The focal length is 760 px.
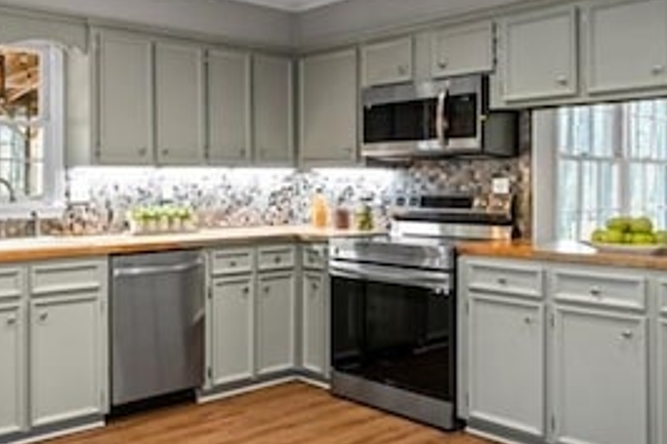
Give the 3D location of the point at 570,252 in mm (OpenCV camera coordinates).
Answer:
(1075, 136, 4023)

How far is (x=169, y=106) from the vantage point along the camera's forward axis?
4.77 m

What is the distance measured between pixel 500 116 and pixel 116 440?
9.25 ft

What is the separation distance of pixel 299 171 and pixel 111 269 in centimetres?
224

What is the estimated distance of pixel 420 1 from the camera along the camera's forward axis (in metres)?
4.98

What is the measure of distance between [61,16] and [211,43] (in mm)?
1160

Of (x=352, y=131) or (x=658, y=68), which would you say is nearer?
(x=658, y=68)

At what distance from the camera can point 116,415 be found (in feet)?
13.5

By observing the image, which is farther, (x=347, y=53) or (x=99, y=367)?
(x=347, y=53)

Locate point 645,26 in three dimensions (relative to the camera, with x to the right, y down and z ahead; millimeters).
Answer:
(1427, -943, 4075)

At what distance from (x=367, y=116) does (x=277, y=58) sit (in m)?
0.86

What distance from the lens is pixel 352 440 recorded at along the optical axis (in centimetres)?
403

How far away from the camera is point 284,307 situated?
196 inches

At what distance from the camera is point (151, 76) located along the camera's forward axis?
15.3ft

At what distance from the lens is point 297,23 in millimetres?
5749

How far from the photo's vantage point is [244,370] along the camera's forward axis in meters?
4.74

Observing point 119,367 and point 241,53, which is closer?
point 119,367

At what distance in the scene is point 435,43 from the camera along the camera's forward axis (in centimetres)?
488

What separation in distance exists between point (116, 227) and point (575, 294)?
2.59m

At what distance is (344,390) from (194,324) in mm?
1000

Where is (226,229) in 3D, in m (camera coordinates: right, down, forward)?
(-0.76, 0.05, 5.29)
